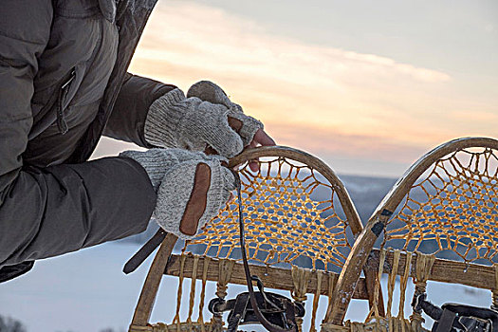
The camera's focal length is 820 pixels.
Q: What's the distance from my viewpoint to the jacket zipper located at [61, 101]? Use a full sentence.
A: The distance from the camera to the jacket zipper located at [61, 101] is 1.09 m.
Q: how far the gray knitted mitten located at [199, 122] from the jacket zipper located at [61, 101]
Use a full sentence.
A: The segment joining the gray knitted mitten located at [199, 122] and the jacket zipper located at [61, 101] has a length of 0.28 m.
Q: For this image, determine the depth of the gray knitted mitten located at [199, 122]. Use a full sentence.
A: The depth of the gray knitted mitten located at [199, 122] is 1.32 m.
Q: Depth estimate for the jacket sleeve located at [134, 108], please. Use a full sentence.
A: The distance between the lens and the jacket sleeve located at [134, 108] is 1.39 m.
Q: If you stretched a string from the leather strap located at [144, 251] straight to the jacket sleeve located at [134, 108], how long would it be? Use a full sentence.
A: A string stretched from the leather strap located at [144, 251] to the jacket sleeve located at [134, 108] would measure 0.25 m.
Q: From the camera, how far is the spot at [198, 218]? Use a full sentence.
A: In camera coordinates, the spot at [198, 218] has a depth of 1.22 m.
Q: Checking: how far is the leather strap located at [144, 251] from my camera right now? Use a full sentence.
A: The distance from the camera to the leather strap located at [144, 251] is 1.31 m.
